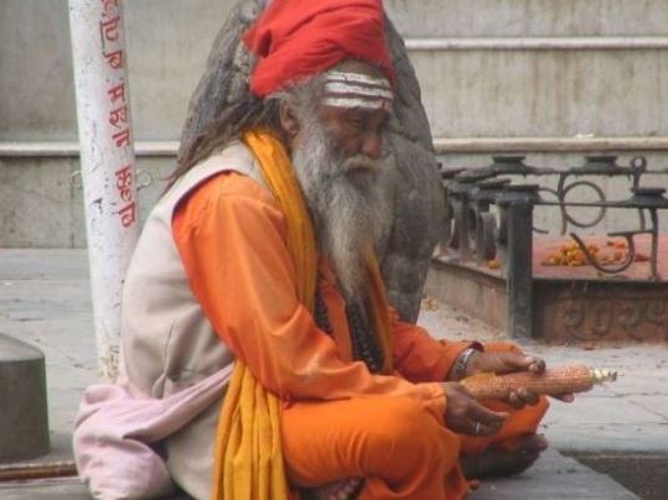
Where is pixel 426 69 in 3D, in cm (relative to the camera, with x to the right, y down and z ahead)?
(63, -121, 2606)

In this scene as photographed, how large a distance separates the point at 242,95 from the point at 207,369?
73 centimetres

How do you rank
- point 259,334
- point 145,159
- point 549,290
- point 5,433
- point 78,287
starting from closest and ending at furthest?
point 259,334
point 5,433
point 549,290
point 78,287
point 145,159

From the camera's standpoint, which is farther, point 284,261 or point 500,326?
point 500,326

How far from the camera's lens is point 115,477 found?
8.93 metres

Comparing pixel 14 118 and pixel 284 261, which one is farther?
pixel 14 118

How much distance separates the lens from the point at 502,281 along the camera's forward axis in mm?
18169

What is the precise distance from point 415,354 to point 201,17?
16137 mm

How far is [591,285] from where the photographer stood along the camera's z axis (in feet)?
58.0

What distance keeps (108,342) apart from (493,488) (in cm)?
260

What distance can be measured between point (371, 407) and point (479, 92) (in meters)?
18.0

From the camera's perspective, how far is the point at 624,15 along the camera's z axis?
26353 millimetres

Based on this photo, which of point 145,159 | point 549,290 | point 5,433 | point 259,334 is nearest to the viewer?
point 259,334

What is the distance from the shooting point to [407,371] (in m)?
9.98

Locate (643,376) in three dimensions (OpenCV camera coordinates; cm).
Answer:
(130, 53, 1625)

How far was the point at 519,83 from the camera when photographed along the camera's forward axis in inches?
1035

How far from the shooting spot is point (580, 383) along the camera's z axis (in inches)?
358

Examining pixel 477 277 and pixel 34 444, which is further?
pixel 477 277

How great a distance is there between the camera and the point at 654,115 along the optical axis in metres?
26.4

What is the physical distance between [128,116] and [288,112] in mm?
3703

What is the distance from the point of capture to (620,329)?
58.7 ft

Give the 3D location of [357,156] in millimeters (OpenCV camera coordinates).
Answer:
(53, -212, 8789)

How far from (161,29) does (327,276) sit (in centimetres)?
1699
